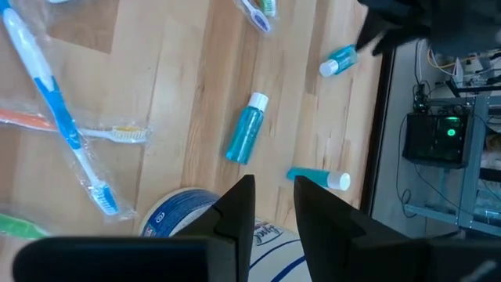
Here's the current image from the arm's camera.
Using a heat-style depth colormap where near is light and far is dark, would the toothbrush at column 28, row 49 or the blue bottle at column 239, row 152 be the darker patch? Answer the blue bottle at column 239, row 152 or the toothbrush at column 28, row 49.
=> the blue bottle
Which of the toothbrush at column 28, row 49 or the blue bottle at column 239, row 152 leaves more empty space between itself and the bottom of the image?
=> the toothbrush
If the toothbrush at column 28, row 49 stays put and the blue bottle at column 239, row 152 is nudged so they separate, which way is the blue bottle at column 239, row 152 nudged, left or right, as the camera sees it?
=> right
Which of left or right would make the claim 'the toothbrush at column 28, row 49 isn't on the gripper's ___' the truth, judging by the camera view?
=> right
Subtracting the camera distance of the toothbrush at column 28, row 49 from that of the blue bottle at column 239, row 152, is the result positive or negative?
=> positive
